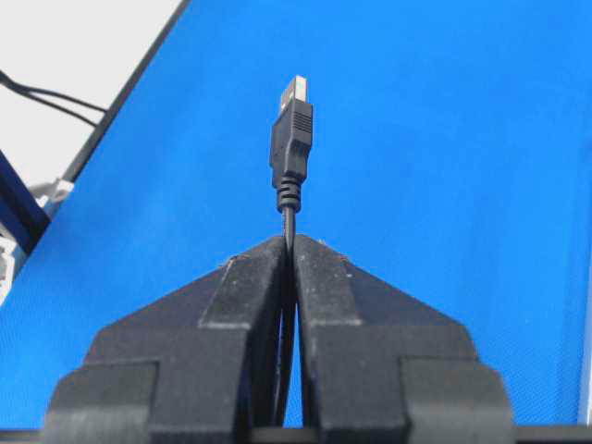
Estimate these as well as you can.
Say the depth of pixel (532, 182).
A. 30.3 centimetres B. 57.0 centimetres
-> A. 30.3 centimetres
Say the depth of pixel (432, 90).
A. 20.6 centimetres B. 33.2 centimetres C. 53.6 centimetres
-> B. 33.2 centimetres
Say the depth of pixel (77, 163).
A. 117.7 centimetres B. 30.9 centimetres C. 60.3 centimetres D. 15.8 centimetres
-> B. 30.9 centimetres
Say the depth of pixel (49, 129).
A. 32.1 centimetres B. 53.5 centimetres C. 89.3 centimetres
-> A. 32.1 centimetres
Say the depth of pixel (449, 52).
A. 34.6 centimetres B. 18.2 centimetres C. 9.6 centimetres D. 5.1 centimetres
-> A. 34.6 centimetres
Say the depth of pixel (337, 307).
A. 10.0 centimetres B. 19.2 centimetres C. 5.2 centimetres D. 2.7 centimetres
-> A. 10.0 centimetres
